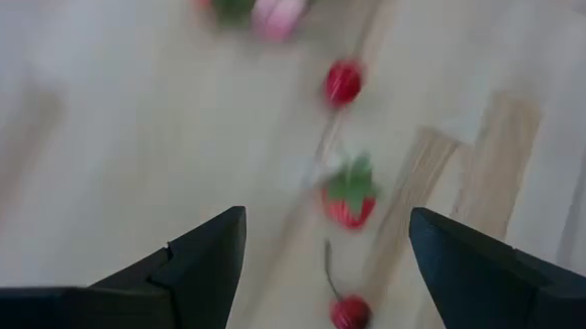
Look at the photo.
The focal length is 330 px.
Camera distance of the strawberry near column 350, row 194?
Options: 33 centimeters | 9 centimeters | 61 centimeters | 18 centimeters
18 centimeters
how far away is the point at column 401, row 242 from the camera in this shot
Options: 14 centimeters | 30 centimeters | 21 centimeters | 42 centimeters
21 centimeters
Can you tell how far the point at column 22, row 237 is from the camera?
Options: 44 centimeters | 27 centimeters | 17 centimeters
17 centimeters
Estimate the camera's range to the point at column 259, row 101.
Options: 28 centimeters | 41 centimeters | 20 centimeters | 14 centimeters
20 centimeters
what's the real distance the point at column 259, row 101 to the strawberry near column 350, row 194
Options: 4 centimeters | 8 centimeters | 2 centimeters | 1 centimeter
8 centimeters
